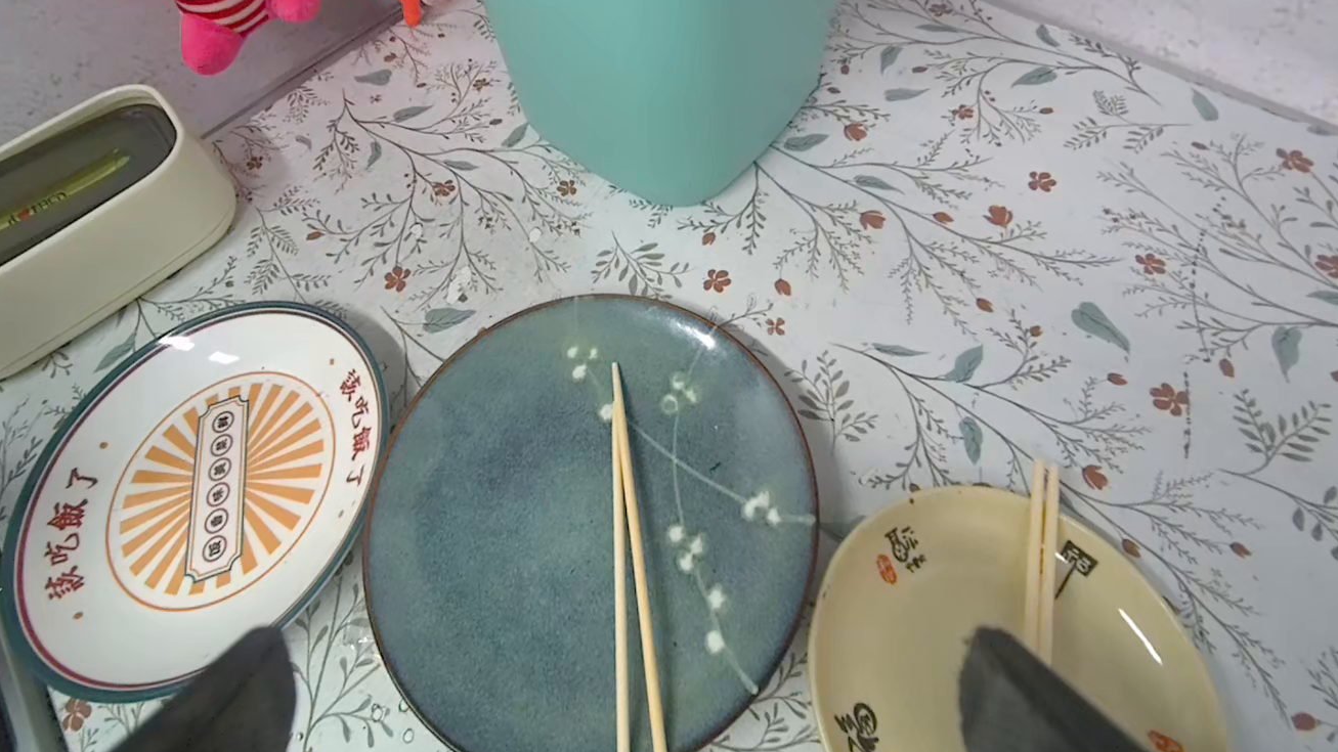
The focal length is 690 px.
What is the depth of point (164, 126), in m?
0.471
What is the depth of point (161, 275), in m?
0.465
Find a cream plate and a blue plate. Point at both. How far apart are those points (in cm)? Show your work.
Cream plate: at (930, 638), depth ≈ 29.9 cm
Blue plate: at (505, 531), depth ≈ 34.0 cm
Difference in the image plane ≈ 19.5 cm
Depth difference = 34.0 − 29.9 = 4.1 cm
Distance = √(difference in the image plane² + depth difference²) = √(19.5² + 4.1²) = 19.9 cm
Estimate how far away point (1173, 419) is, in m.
0.343
